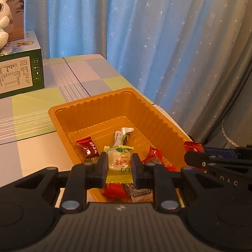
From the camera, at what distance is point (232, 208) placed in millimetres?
53

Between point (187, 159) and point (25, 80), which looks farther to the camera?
point (25, 80)

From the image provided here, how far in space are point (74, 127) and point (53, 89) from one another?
181 millimetres

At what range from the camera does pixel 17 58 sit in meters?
0.35

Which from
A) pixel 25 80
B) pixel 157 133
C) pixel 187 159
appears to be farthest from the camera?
pixel 25 80

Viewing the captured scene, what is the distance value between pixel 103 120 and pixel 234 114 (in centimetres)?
106.1

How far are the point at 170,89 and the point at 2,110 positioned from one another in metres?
0.96

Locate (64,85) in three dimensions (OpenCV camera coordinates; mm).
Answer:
(-187, -121, 483)

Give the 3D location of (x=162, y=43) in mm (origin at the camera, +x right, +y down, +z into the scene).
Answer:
(195, -425, 789)

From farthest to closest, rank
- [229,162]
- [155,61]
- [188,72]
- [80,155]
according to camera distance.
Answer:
1. [188,72]
2. [155,61]
3. [80,155]
4. [229,162]

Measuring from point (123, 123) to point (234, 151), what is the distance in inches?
11.15

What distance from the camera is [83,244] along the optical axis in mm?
42

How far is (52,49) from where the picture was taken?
677 mm

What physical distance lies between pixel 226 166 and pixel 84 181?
0.388 feet

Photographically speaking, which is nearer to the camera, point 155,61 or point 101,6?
point 101,6

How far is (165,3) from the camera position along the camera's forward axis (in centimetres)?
61.7

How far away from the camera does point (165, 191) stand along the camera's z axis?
0.235 ft

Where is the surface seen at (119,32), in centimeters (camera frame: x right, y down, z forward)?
(-2.8, -44.3, 72.1)

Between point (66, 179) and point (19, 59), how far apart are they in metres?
0.41

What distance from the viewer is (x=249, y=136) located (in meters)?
0.95

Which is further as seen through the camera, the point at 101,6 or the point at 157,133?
the point at 101,6

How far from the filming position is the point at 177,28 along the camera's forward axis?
0.76 meters

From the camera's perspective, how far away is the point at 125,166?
14.1 cm
